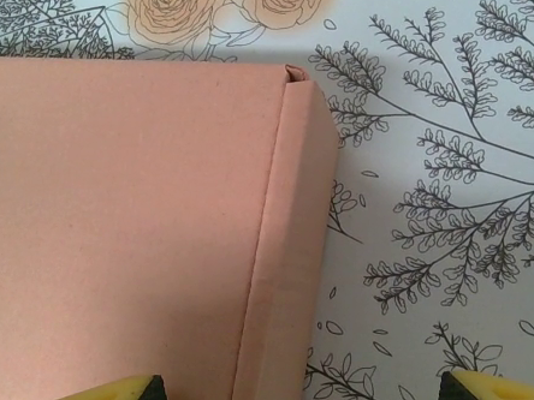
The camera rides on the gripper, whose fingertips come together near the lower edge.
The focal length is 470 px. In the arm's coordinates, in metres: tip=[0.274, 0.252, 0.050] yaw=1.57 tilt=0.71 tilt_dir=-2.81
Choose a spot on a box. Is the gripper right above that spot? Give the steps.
Box: at (119, 216)
Where the gripper would land: (339, 375)
Error right in the image ~ -0.040 m
Error up in the image ~ 0.038 m
Image right, in the arm's axes = (cos(yaw), sin(yaw)) = (cos(1.57), sin(1.57)) = (0.001, 1.000)
Image up, in the arm's axes = (-sin(yaw), cos(yaw)) = (-1.000, 0.001)
Move = error right * image right + error up * image up = -0.040 * (0.001, 1.000) + 0.038 * (-1.000, 0.001) = (-0.038, -0.040) m
Target = tip + move = (0.274, 0.252) + (-0.038, -0.040) = (0.236, 0.212) m
Length of the move = sqrt((-0.038)**2 + (-0.040)**2) = 0.055 m
Lined up (within 0.02 m)? 0.055 >= 0.02, so no
